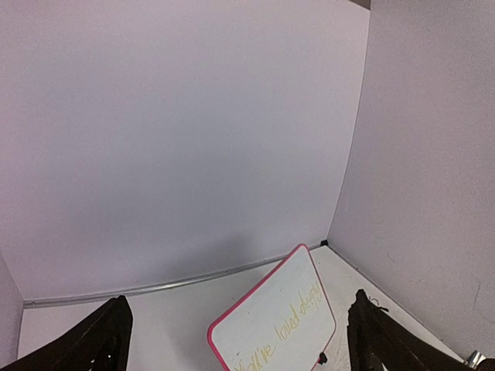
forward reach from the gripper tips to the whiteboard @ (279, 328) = 229 millimetres
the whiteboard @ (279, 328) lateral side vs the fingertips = right
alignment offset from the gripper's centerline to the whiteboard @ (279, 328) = right by 75 millimetres / down by 373 millimetres
